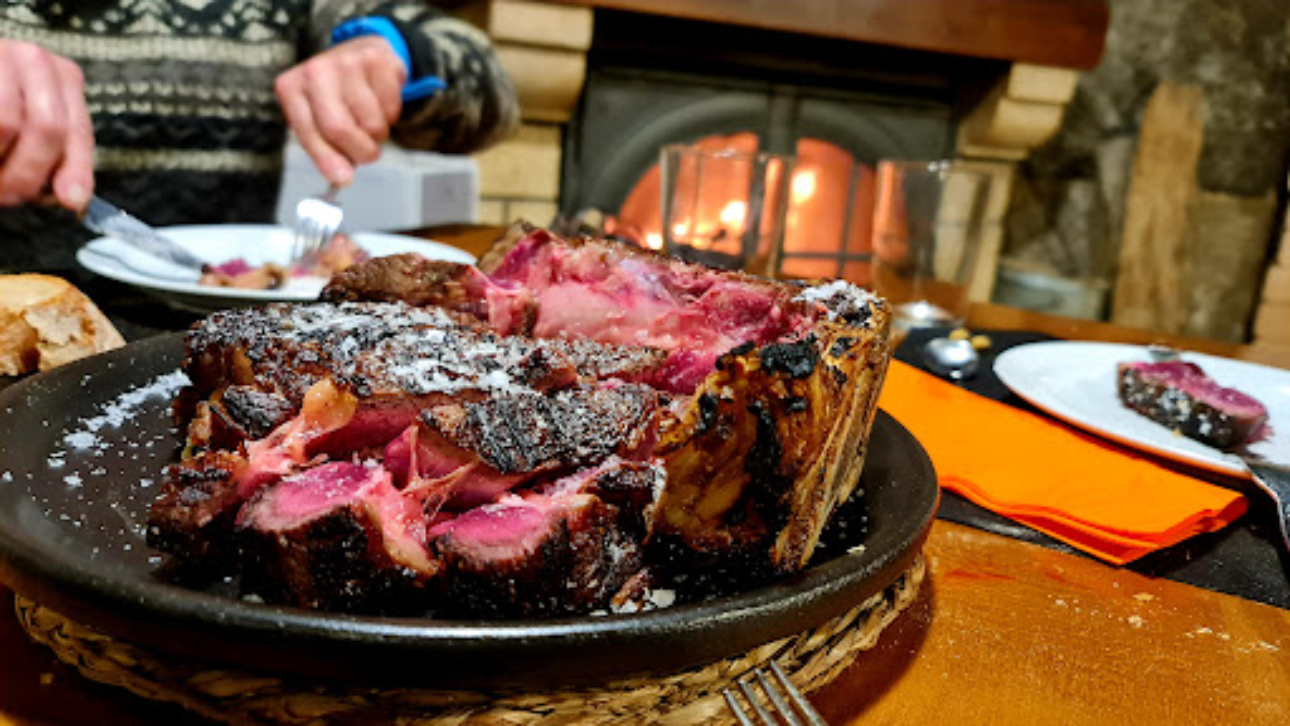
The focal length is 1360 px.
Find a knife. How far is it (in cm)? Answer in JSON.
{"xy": [137, 233], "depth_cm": 98.2}
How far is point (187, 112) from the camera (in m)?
1.294
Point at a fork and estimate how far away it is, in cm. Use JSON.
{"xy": [316, 225], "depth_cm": 103.8}
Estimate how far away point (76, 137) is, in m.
0.971
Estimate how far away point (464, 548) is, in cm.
55.8
